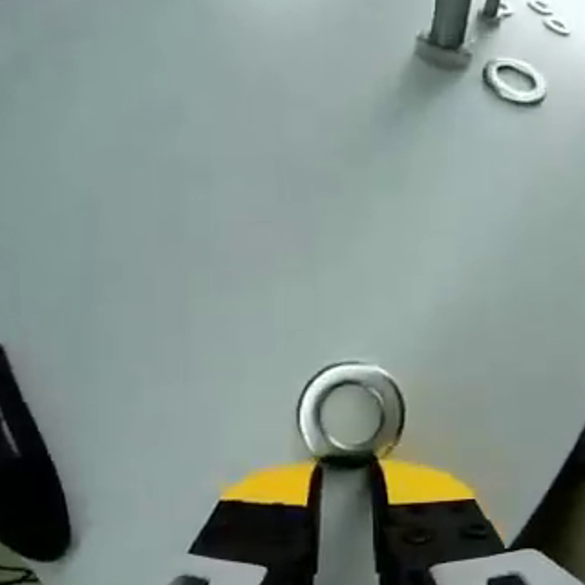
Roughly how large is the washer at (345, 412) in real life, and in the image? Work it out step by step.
Actual size ~ 3.7 cm
Opposite edges: (298, 412), (403, 412)
Apparent size = 403 - 298 = 105 px
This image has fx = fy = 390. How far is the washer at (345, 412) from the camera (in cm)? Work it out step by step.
Depth = focal length * actual size / apparent size = 390 * 3.7 / 105 = 13.7 cm
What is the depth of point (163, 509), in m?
0.125
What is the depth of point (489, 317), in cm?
13.8
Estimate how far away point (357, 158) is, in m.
0.161
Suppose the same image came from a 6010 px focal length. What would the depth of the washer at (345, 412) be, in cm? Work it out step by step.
Depth = focal length * actual size / apparent size = 6010 * 3.7 / 105 = 211.8 cm
